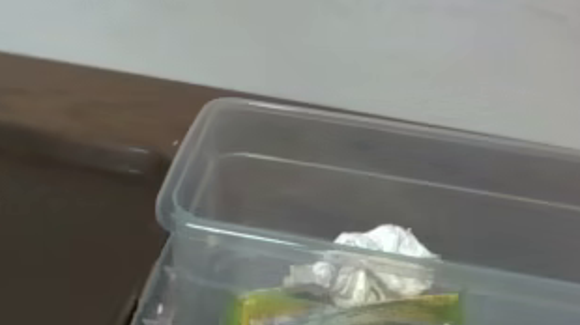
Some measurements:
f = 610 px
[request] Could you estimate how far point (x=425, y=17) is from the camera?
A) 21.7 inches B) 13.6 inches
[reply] A
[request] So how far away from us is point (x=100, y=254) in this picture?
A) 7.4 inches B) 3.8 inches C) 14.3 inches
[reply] C
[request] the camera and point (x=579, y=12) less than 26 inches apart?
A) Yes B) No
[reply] A
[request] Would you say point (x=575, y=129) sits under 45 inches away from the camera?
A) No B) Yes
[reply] B
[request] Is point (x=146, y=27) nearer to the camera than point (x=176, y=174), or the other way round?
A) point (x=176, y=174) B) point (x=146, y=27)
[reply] A
